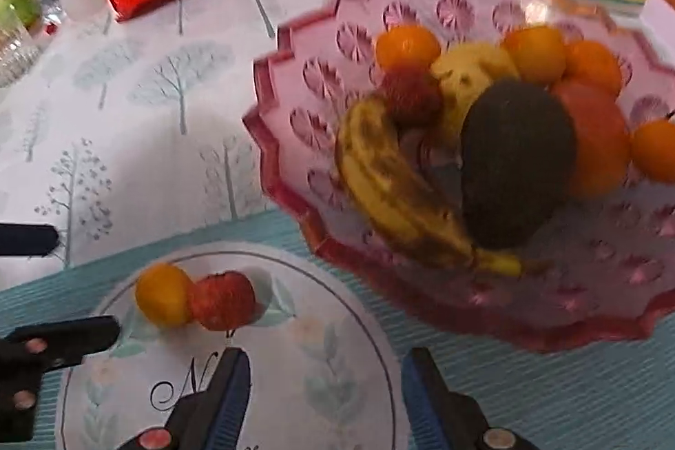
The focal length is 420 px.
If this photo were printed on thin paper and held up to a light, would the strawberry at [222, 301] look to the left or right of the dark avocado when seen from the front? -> left
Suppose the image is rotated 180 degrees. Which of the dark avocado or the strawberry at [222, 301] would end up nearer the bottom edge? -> the dark avocado
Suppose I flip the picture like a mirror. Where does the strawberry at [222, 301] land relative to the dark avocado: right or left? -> right
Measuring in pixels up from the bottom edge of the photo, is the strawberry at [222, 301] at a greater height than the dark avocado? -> no
